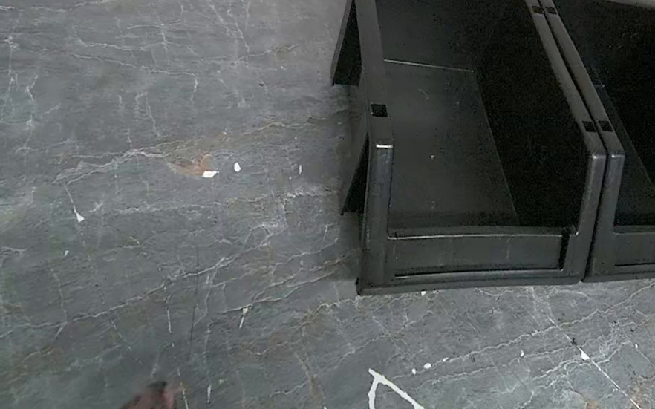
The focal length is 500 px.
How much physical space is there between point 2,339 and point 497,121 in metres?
0.27

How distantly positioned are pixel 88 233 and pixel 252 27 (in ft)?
0.53

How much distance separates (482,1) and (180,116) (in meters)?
0.20

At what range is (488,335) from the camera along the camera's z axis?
10.12 inches

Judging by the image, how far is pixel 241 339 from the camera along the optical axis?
0.24 m

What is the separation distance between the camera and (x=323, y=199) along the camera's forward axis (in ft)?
0.93

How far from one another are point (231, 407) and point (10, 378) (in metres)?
0.08

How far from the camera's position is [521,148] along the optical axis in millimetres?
286

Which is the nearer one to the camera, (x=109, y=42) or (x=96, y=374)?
(x=96, y=374)

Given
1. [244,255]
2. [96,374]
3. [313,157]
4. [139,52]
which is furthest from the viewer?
[139,52]

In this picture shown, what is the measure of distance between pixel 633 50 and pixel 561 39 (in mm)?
120

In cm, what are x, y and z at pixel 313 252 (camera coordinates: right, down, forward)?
(-0.5, 2.1, 26.8)

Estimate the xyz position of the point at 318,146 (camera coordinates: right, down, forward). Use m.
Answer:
(-0.003, -0.034, 0.301)

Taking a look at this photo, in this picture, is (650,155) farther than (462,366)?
Yes

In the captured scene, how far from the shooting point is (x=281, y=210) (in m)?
0.28

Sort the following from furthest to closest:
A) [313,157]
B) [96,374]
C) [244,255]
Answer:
[313,157] > [244,255] > [96,374]

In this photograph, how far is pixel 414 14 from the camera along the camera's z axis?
1.022 ft

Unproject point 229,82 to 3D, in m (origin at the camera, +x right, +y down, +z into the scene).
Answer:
(-0.057, -0.071, 0.316)

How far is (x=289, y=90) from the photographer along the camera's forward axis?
0.32 m

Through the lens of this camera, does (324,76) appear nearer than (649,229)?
No

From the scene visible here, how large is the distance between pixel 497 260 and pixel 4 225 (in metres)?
0.22

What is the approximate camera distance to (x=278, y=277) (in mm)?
259

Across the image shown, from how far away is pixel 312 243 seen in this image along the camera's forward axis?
27.0 centimetres
